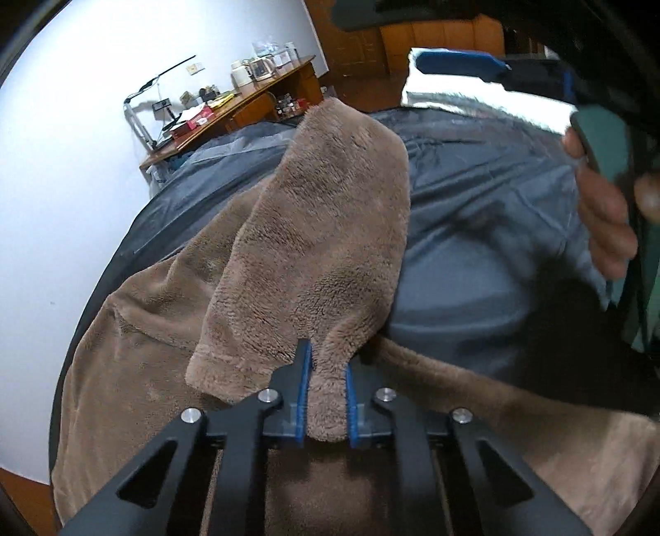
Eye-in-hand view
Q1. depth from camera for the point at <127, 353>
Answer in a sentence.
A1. The distance from the camera to the point at <127, 353> is 15.8 cm.

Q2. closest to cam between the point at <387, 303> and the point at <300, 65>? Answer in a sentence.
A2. When the point at <387, 303> and the point at <300, 65> are compared by distance to the camera, the closer is the point at <387, 303>.

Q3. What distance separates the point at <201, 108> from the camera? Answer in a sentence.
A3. Measured from the camera, the point at <201, 108> is 104.0 cm away.

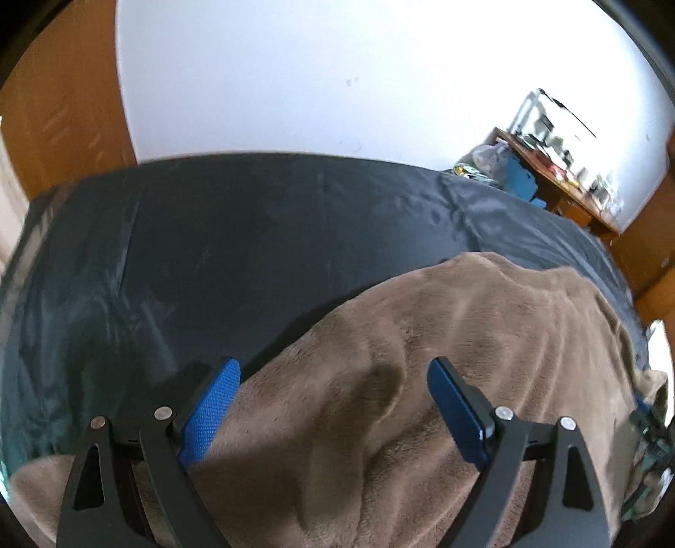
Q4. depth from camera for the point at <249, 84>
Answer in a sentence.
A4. The distance from the camera to the point at <249, 84> is 75.5 cm.

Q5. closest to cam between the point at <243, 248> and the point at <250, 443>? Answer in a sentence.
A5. When the point at <243, 248> and the point at <250, 443> are compared by distance to the camera, the closer is the point at <250, 443>.

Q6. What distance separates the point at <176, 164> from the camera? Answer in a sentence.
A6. Measured from the camera, the point at <176, 164> is 22.1 cm away.

